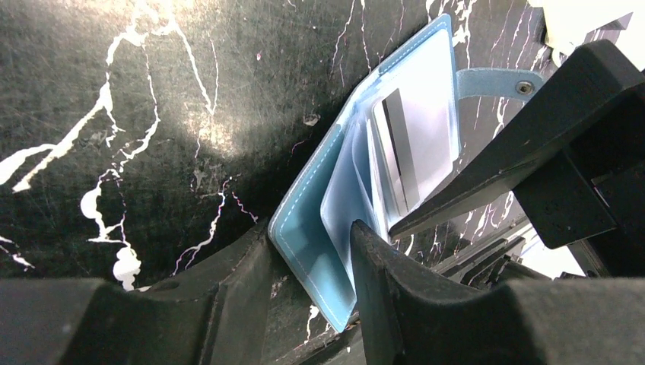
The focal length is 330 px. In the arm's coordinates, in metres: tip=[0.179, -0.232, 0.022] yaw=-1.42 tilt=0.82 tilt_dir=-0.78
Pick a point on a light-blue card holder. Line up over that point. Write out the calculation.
Light-blue card holder: at (328, 198)
Going straight down, the gripper lands at: (311, 224)
Error right in the picture ≈ -0.001 m
Error up in the picture ≈ 0.018 m
Picture right, in the arm's axes = (cos(yaw), sin(yaw)) = (cos(-1.42), sin(-1.42)) = (0.150, -0.989)
Picture up, in the arm's axes = (-sin(yaw), cos(yaw)) = (0.989, 0.150)
Move = error right · picture right + error up · picture up = -0.001 · (0.150, -0.989) + 0.018 · (0.989, 0.150) = (0.018, 0.004) m
New position = tip + move = (0.179, -0.232) + (0.018, 0.004) = (0.197, -0.228) m
Length of the move = √(0.018² + 0.004²) = 0.018 m
Lined up to begin with (within 0.02 m)? 0.018 < 0.02, so yes
